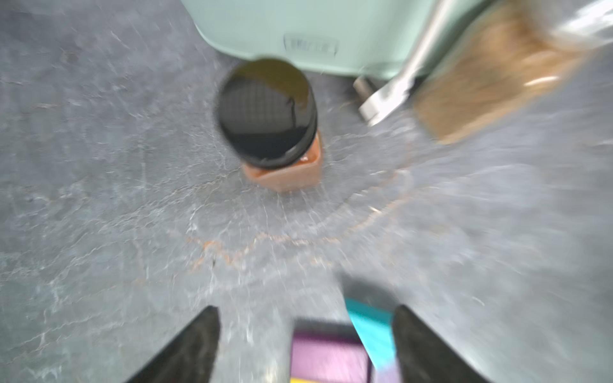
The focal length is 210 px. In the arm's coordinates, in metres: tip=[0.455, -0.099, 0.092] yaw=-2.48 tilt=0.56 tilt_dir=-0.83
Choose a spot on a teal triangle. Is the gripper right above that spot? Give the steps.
Teal triangle: pixel (371, 321)
Where the gripper would land: (309, 266)
Gap right in the image ≈ 0.045 m
Gap up in the image ≈ -0.030 m
Image right, in the arm's axes = (cos(yaw), sin(yaw)) = (cos(-2.48), sin(-2.48)) = (-0.789, -0.614)
Image up, in the arm's axes = (-sin(yaw), cos(yaw)) = (0.614, -0.789)
Move = gap right × image right + gap up × image up = 0.045 × (-0.789, -0.614) + (-0.030) × (0.614, -0.789) = (-0.054, -0.004) m
New position = tip + move = (0.455, -0.099) + (-0.054, -0.004) = (0.401, -0.103) m
Length of the move = √((-0.054)² + (-0.004)²) = 0.054 m
Lined up (within 0.02 m)? 0.054 ≥ 0.02, so no
